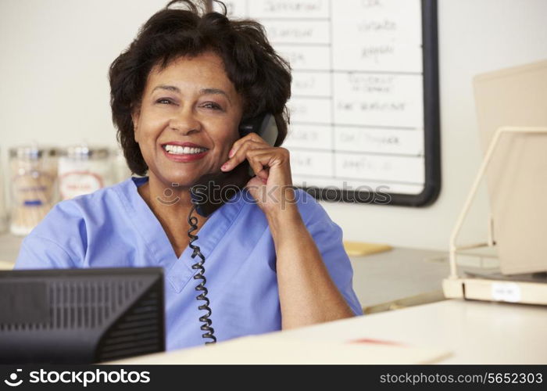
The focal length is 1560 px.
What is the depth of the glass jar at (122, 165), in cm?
281.4
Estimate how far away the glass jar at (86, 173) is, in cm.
272.3
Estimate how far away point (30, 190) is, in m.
2.792
